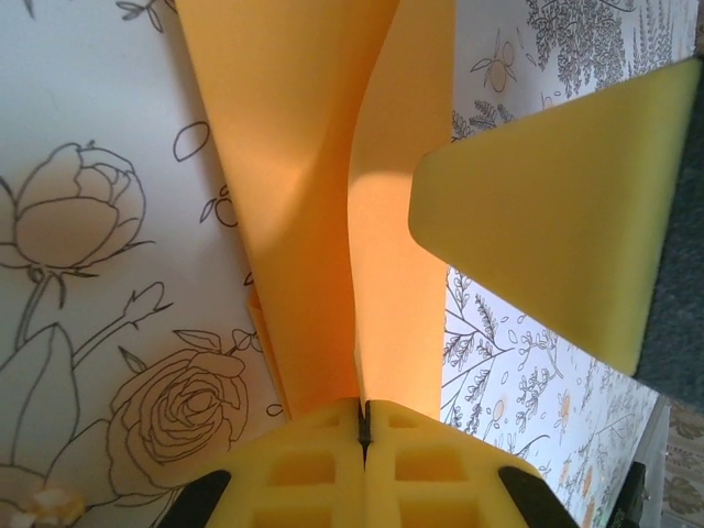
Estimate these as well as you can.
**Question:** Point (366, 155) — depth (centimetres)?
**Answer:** I'd estimate 10.0 cm.

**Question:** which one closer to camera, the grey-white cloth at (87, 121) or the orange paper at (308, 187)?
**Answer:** The grey-white cloth is in front.

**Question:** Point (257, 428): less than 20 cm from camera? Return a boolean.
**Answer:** True

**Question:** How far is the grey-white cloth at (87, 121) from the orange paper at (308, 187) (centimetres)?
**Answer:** It comes to 4.0 cm.

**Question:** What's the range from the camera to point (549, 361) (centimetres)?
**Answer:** The depth is 21.7 cm.

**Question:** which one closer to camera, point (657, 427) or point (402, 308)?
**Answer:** Point (402, 308) is closer.

